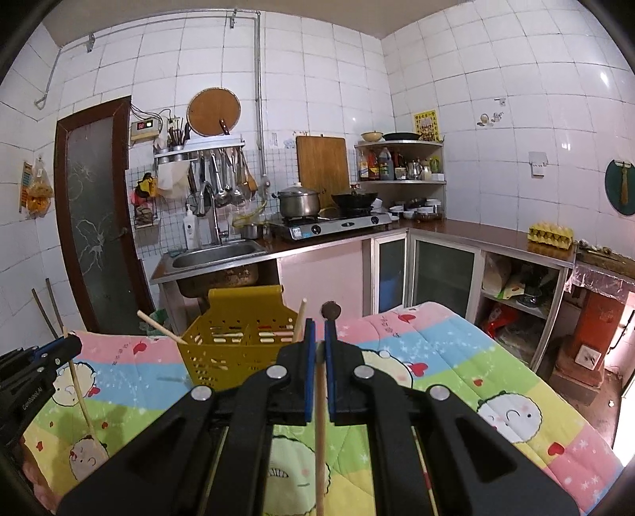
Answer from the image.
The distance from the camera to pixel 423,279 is 5 ft.
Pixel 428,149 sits 6 ft from the camera.
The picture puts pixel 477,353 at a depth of 1 ft.
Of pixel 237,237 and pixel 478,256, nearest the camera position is pixel 478,256.
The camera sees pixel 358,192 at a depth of 5 ft.
